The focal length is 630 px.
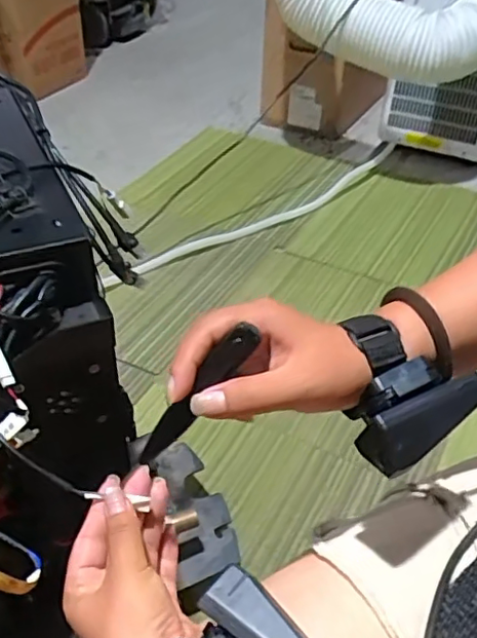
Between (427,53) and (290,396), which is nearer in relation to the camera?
(290,396)

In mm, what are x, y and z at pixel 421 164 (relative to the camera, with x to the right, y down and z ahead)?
(493, -410, 1801)

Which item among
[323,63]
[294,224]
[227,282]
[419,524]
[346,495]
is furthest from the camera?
[323,63]

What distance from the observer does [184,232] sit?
1520mm

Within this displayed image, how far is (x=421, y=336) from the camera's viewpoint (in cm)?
34.6

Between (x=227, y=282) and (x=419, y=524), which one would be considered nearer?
(x=419, y=524)

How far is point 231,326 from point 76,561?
161mm

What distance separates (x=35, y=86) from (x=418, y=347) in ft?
7.941

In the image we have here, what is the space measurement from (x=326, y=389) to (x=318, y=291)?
3.435ft

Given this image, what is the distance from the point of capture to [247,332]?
1.028 feet

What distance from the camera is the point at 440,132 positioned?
1.761 metres

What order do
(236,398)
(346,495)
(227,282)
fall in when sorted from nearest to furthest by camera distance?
1. (236,398)
2. (346,495)
3. (227,282)

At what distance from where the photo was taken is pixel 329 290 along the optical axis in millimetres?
1358

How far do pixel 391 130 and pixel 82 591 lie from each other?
171.7cm

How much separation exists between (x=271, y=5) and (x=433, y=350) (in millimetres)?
1568

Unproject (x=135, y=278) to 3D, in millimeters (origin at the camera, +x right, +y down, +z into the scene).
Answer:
(-97, -36, 591)

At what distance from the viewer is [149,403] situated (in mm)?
1108

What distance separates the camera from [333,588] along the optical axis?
354mm

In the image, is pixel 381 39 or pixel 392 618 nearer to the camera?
pixel 392 618

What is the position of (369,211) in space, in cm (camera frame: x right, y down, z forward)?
(31.9, -25.8, 160.3)

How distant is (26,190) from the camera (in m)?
0.421

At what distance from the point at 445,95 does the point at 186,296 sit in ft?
2.910

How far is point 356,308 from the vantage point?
1308 millimetres
